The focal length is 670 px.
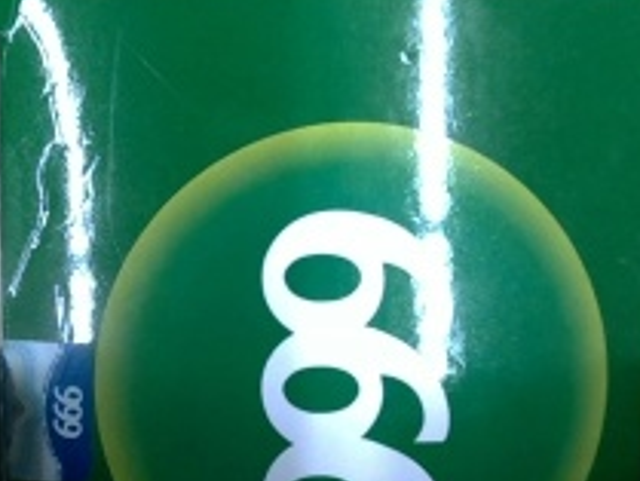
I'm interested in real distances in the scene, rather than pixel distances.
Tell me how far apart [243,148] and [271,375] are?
0.025 metres

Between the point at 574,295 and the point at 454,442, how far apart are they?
21 millimetres

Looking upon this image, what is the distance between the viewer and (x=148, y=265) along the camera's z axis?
72 mm

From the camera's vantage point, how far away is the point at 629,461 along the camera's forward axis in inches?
3.10

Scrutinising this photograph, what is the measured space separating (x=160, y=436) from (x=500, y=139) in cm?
5.0

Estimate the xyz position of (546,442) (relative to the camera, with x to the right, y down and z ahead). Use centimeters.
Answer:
(2.6, 2.3, 7.7)

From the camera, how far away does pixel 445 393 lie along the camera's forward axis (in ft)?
0.248

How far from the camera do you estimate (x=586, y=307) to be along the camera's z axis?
0.253ft

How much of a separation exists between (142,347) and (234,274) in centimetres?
1.3

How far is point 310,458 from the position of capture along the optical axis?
0.244 feet

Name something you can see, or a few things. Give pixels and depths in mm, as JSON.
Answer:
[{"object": "yellow-green circle", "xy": [341, 344], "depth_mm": 74}]

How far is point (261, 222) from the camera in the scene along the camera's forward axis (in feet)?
0.240

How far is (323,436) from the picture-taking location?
0.244 ft

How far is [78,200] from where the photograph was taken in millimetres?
71

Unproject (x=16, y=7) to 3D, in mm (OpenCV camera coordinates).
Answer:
(-32, -25, 70)
